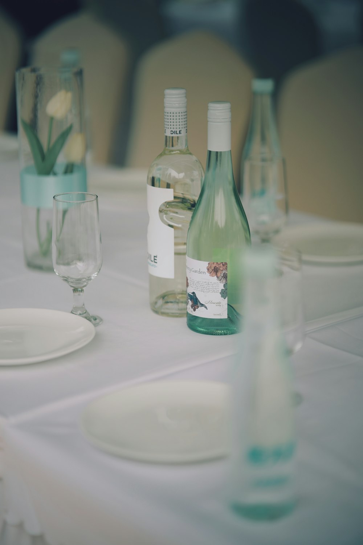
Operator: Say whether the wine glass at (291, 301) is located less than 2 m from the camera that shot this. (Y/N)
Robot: Y
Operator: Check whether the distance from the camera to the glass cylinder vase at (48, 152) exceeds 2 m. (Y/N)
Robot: N
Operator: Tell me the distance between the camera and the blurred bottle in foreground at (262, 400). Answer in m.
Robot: 0.89 m
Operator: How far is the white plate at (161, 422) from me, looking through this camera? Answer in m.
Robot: 1.09 m
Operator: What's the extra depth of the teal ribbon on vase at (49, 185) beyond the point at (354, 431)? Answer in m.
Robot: 0.48 m
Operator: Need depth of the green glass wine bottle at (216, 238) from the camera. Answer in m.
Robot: 1.36 m
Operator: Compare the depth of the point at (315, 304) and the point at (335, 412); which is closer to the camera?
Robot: The point at (335, 412)
